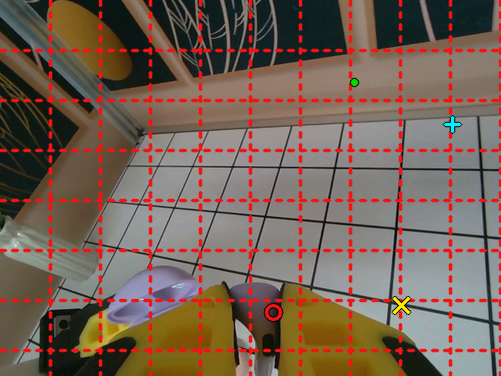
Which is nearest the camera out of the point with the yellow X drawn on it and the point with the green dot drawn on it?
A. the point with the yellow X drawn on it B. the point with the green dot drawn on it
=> A
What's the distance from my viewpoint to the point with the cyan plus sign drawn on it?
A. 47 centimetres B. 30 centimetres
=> A
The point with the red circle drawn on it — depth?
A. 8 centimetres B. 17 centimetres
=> A
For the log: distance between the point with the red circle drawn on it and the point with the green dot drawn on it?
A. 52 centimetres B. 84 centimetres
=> A
